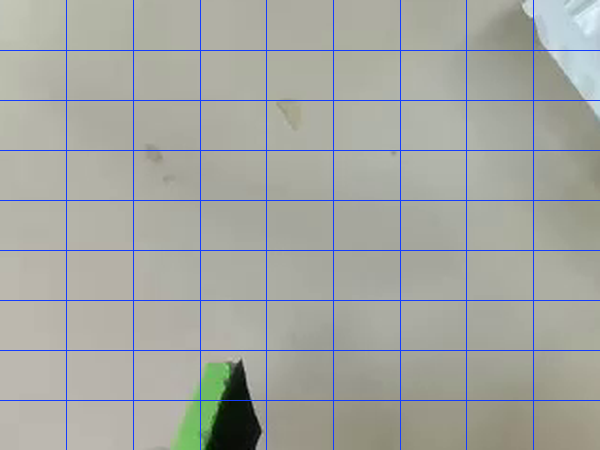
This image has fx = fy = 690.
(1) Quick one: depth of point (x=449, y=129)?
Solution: 246 millimeters
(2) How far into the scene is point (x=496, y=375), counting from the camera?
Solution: 238 millimeters
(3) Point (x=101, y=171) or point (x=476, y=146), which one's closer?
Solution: point (x=476, y=146)
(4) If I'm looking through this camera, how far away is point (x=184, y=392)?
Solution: 275 millimeters
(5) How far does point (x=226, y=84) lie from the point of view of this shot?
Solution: 275 millimeters
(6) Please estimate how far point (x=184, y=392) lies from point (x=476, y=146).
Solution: 152 millimeters
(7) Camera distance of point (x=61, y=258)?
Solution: 296 millimeters
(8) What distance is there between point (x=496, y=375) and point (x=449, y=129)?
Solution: 92 millimeters
